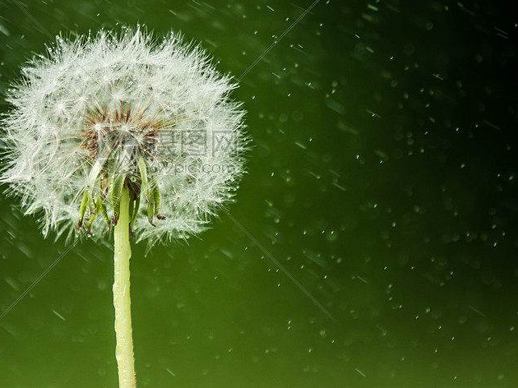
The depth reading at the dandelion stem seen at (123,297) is 5.1 in.
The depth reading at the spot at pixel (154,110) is 5.4 in.
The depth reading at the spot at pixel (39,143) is 5.6 in.
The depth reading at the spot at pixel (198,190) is 5.7 in.
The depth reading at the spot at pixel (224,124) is 5.8 in.
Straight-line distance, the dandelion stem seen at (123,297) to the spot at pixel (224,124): 1.6 in.
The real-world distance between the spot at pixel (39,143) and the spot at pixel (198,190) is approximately 1.3 in.
